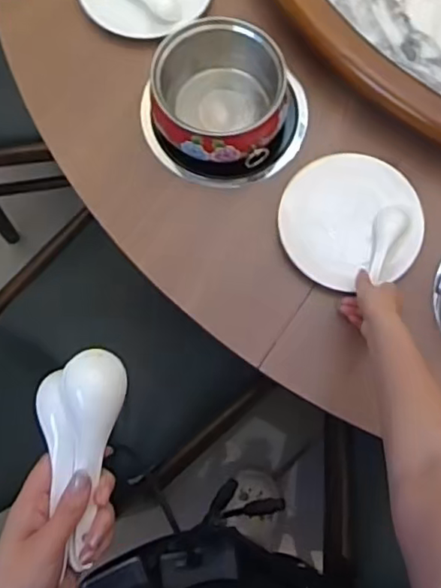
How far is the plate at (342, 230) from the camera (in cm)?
78.0
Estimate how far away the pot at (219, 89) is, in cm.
77.6
